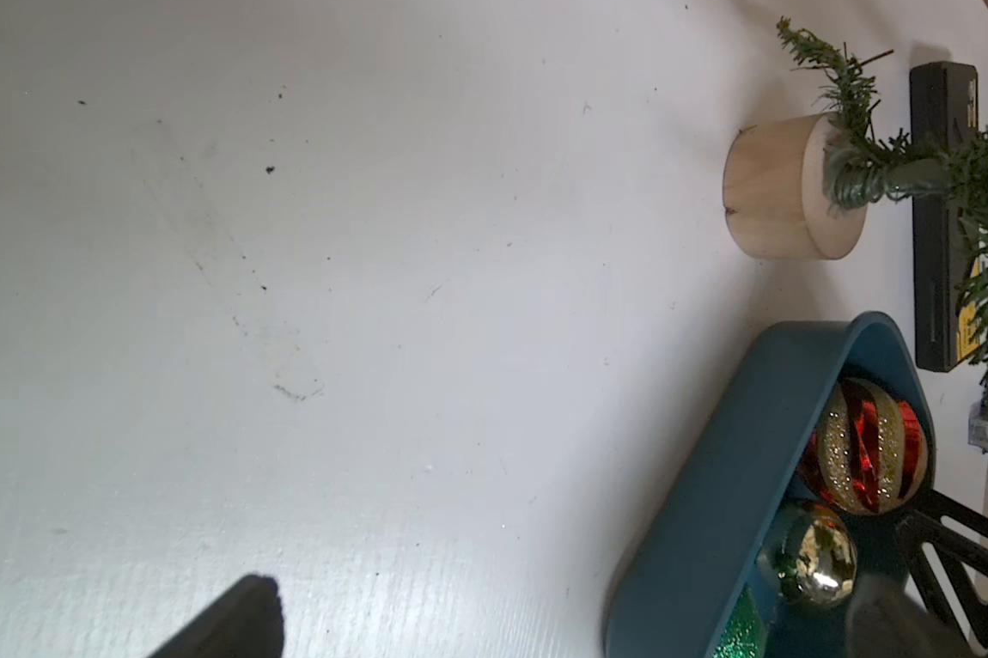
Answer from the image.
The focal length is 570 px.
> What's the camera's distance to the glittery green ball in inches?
about 10.7 in
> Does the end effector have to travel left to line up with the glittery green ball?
no
